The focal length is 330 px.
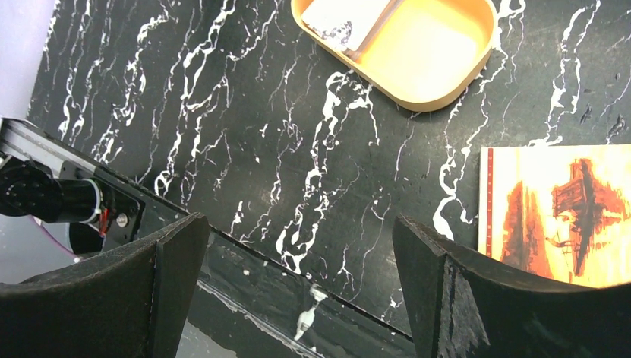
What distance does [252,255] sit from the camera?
14.94 inches

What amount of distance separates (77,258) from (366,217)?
18.28 inches

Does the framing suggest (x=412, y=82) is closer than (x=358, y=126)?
Yes

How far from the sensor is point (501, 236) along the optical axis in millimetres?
258

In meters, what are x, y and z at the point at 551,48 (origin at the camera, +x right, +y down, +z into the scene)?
(0.195, -0.108, 0.269)

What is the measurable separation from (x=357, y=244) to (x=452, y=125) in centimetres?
14.3

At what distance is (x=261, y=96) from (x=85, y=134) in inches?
13.14

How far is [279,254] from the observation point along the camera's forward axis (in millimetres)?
362

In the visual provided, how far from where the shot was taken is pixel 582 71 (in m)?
0.260

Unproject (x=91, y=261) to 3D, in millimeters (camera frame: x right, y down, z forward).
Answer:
(-62, 23, 89)

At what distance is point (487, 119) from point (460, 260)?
0.782 ft

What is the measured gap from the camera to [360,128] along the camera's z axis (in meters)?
0.333

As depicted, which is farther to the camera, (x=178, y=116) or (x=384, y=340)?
(x=178, y=116)

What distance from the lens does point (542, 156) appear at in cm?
24.9

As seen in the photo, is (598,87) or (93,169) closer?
(598,87)

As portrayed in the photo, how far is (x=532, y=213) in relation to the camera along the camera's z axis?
25.0cm

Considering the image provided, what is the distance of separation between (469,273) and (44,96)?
73.5cm

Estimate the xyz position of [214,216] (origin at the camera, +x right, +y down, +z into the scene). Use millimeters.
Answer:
(-124, 46, 403)

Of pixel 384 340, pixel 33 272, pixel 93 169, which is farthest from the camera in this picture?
pixel 33 272

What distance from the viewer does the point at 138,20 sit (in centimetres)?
48.2

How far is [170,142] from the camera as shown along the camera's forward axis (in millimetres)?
441

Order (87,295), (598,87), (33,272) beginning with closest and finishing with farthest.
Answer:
(87,295), (598,87), (33,272)

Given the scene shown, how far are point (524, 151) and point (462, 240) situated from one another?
0.089 metres
